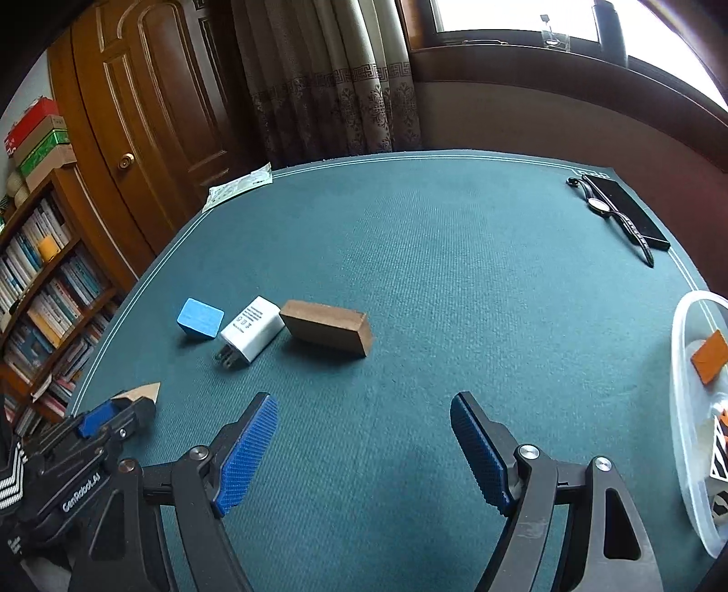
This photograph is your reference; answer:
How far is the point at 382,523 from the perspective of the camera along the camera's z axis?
113 millimetres

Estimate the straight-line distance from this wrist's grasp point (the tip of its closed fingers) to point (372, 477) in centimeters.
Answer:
4.4

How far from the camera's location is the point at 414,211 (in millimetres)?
279

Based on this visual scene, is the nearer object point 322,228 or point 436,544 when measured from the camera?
point 436,544

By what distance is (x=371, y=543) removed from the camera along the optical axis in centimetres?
10.6

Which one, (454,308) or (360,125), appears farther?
(360,125)

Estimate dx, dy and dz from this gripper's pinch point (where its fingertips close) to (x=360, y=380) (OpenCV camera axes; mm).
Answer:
(-5, 0, 39)

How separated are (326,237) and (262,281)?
0.08 meters

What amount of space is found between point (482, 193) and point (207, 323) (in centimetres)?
32.1

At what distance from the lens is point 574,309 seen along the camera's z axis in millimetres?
165

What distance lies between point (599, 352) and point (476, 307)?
3.83 inches

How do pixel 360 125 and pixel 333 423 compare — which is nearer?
pixel 333 423

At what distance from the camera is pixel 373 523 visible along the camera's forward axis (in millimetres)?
113

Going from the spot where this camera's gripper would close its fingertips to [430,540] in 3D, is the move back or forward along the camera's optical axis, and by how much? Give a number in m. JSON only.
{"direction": "back", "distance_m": 0.027}

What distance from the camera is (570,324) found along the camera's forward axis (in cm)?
15.9

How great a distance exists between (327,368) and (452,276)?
11.7 centimetres

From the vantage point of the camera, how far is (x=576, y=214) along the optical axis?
0.24 m

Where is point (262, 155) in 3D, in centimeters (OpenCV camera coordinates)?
(-44.3, -70.8, 99.7)

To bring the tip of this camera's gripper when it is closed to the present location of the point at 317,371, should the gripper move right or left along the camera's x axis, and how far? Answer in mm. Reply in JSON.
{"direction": "left", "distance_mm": 32}

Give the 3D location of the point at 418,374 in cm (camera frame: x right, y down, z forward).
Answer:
(3.1, 3.2, 16.3)

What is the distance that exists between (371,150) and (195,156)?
714 millimetres

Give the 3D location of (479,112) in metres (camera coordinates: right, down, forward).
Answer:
(0.297, -0.544, 0.539)

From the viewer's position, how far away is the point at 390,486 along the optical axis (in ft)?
0.41

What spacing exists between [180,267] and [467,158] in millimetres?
445

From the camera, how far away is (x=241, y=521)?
11.9 cm

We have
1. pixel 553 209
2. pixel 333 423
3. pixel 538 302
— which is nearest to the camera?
pixel 333 423

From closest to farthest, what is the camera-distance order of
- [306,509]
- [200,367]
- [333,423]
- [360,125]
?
[306,509], [333,423], [200,367], [360,125]
